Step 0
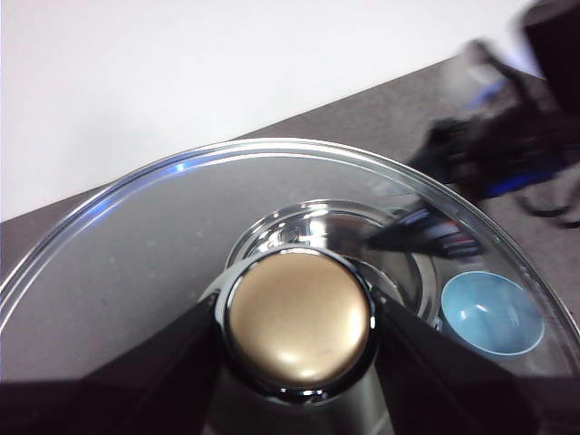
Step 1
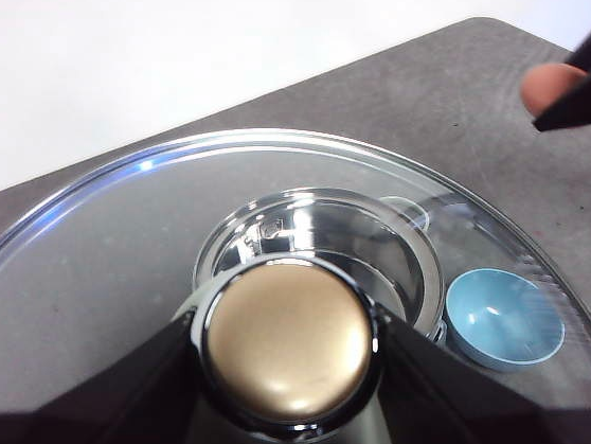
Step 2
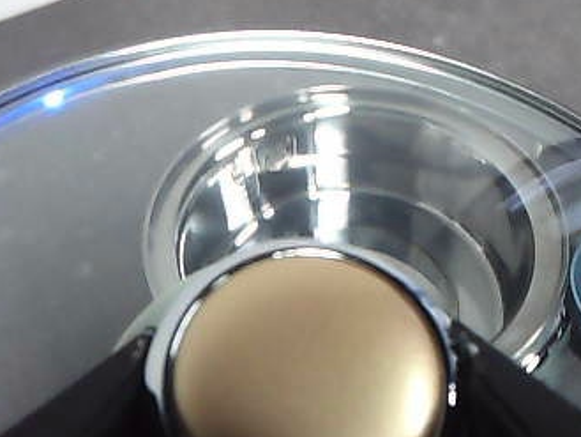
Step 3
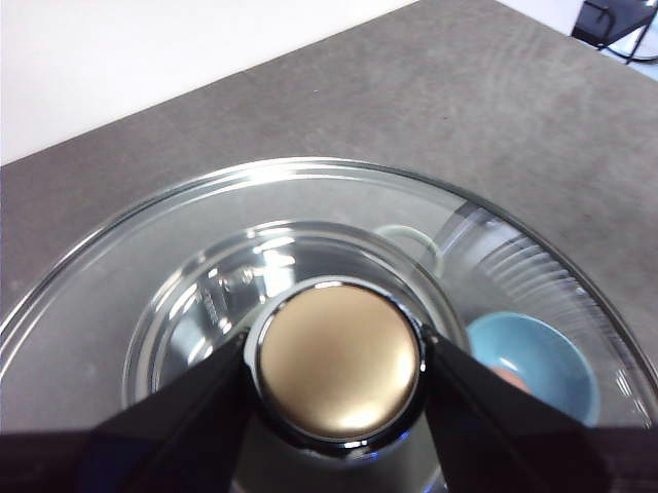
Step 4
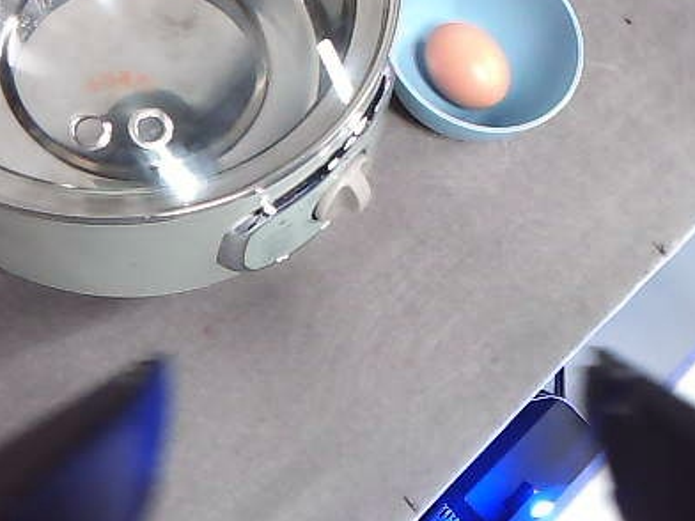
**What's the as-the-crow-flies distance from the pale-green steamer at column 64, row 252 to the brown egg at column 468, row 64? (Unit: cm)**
25.7

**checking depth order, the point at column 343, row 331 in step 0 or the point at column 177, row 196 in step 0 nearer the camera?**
point at column 343, row 331 in step 0

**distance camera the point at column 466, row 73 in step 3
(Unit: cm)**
78.5

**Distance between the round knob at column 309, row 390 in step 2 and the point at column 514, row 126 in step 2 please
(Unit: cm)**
11.1

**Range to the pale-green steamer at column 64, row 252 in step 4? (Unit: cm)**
34.2

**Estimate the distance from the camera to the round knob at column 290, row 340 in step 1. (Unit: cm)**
10.4

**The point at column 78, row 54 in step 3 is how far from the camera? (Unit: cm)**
60.3

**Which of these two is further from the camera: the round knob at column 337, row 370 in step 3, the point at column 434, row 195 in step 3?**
point at column 434, row 195 in step 3

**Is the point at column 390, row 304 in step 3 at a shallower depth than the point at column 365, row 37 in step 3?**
Yep.

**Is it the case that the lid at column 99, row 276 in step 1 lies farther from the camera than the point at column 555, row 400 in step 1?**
Yep.

